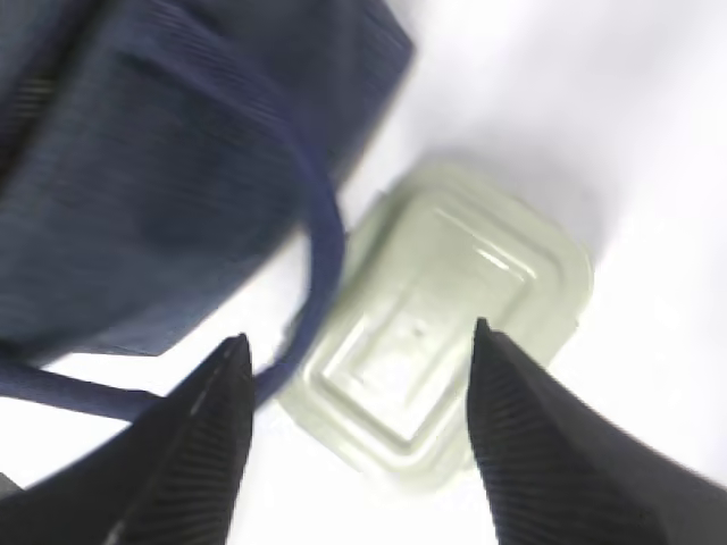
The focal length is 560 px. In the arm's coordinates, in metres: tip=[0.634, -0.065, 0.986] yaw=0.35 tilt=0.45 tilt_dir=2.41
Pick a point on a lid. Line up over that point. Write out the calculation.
Lid: pixel (443, 330)
Spot straight below the gripper: (420, 299)
Offset right in the picture: about 0.010 m
Offset up in the picture: about -0.013 m
Picture right, in the arm's axes = (cos(yaw), sin(yaw)) = (cos(0.35), sin(0.35)) = (0.939, 0.343)
Picture up, in the arm's axes = (-sin(yaw), cos(yaw)) = (-0.343, 0.939)
Move = offset right * picture right + offset up * picture up = 0.010 * (0.939, 0.343) + (-0.013) * (-0.343, 0.939) = (0.014, -0.009) m
New position = tip + move = (0.634, -0.065) + (0.014, -0.009) = (0.648, -0.074) m
Distance to move = sqrt(0.014^2 + (-0.009)^2) = 0.017 m
Lined up before moving (within 0.02 m)? 0.017 < 0.02, so yes
